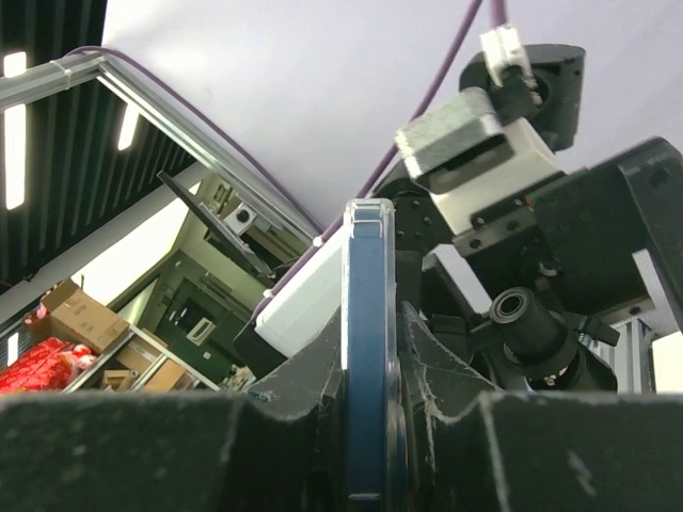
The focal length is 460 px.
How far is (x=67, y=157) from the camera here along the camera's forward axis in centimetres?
318.9

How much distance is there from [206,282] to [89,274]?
0.994 meters

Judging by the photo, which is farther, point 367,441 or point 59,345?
point 59,345

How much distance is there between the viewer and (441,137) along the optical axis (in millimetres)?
181

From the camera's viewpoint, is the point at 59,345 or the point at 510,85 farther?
the point at 59,345

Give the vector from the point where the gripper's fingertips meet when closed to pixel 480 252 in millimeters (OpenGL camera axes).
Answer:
(57, 19, -72)

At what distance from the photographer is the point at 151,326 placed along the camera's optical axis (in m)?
4.259

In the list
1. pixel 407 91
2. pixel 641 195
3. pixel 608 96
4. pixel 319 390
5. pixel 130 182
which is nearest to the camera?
pixel 319 390

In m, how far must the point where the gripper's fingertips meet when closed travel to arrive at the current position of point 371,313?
0.051

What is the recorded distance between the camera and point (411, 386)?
0.269 ft

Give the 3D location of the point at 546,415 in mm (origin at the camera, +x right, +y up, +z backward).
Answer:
(15, -12, -32)

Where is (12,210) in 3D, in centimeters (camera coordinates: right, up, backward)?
(-209.9, 29.0, -312.6)

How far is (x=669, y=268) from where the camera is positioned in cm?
17.4

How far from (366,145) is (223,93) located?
25.0 centimetres

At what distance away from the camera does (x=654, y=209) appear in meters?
0.174

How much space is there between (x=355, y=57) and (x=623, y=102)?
33.2cm

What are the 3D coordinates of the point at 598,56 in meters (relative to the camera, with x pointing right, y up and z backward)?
(0.280, 0.219, -0.479)

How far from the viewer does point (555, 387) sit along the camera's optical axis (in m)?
0.209

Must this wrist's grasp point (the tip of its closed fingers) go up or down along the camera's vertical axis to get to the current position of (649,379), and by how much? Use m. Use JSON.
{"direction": "down", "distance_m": 0.144}

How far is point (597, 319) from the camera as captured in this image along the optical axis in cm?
22.3

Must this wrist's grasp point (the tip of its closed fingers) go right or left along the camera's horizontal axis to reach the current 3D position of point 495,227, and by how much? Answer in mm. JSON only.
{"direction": "right", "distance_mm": 62}

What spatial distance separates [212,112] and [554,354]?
0.713m

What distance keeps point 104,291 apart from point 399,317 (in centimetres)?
440.5

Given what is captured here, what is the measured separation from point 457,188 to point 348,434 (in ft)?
0.477

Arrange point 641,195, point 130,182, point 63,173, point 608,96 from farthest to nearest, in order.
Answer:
point 130,182 → point 63,173 → point 608,96 → point 641,195

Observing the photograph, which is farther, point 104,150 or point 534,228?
point 104,150

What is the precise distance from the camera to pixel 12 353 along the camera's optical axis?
354.5 centimetres
